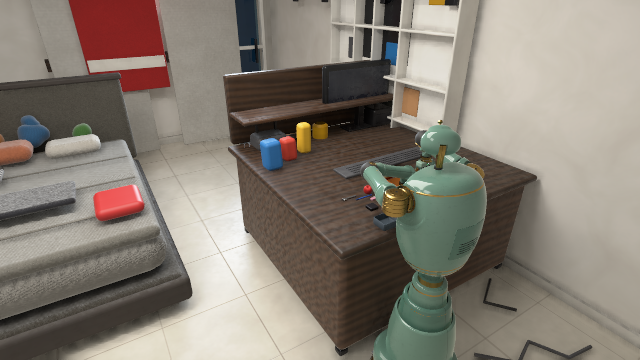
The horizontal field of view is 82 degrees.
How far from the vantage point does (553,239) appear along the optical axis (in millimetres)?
2692

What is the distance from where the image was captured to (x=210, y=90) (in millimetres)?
5384

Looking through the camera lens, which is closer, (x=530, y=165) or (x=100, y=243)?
(x=100, y=243)

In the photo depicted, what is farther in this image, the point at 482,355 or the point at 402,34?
the point at 402,34

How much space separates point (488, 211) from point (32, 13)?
5271 mm

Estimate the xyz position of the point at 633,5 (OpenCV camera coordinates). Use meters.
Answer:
(1.709, -0.951, 2.001)

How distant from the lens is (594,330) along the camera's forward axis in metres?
2.478

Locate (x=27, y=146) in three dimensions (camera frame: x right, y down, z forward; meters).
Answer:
(-2.626, -0.301, 3.296)

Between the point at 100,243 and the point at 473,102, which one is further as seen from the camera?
the point at 473,102

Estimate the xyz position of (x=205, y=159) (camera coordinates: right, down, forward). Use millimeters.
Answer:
(-1579, -283, 5061)

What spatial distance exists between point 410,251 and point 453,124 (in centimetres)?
182.7

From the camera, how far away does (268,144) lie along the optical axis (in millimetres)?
2614

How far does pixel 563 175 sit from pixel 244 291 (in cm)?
243.5

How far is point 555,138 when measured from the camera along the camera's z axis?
8.244ft

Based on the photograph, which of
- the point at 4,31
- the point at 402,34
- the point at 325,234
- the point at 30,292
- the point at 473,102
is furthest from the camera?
the point at 4,31

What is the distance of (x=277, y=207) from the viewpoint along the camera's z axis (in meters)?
2.575

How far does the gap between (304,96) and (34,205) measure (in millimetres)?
2191

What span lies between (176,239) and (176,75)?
267.4cm

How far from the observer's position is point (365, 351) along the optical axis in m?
2.332

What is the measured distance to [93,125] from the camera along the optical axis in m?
3.962

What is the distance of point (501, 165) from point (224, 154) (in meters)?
3.665

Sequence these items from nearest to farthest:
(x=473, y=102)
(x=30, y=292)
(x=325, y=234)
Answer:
(x=325, y=234) < (x=30, y=292) < (x=473, y=102)

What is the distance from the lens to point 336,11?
13.147ft
